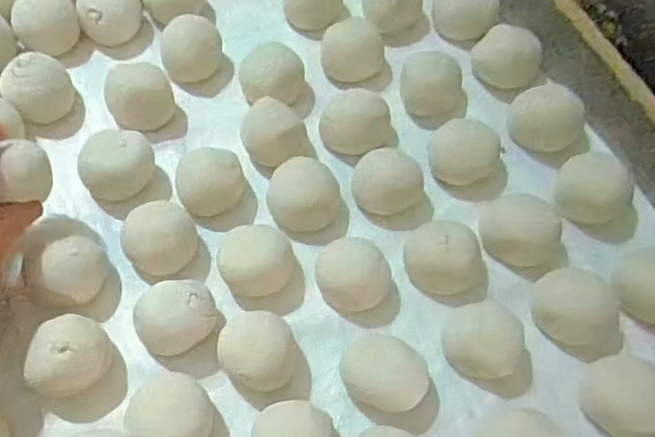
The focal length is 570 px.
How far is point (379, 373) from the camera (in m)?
0.378
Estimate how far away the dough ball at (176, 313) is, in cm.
40.1
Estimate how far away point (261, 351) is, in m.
0.372
